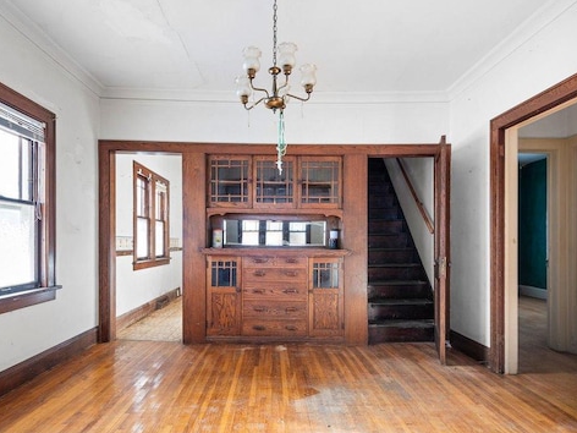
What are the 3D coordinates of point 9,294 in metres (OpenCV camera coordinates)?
(-2.15, 0.60, 2.86)

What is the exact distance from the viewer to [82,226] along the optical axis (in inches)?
157

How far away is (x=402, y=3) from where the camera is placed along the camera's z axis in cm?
288

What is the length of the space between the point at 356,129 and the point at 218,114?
1605 millimetres

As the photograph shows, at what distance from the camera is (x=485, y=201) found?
3.85 m

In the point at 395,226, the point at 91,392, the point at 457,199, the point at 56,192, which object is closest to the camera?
the point at 91,392

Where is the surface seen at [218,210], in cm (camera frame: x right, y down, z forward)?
(-82, -6, 449)

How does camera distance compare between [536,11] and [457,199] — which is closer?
[536,11]

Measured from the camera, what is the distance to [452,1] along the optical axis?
2893 millimetres

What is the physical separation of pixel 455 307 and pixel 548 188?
169cm

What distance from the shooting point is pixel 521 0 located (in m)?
2.90

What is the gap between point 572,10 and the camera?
2.83 m

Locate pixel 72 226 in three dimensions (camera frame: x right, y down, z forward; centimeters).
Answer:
(-217, 11, 380)

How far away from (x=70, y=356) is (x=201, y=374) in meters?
1.39

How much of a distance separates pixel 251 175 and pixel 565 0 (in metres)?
3.04

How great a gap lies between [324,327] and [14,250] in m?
3.14

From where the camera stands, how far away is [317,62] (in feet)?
12.5

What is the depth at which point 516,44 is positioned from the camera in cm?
339

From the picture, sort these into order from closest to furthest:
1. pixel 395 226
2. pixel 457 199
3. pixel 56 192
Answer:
pixel 56 192 < pixel 457 199 < pixel 395 226

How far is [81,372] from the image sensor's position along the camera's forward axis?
3.29 metres

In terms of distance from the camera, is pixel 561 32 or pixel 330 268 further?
pixel 330 268

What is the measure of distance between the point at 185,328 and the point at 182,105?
2549 millimetres

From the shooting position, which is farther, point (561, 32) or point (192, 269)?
point (192, 269)
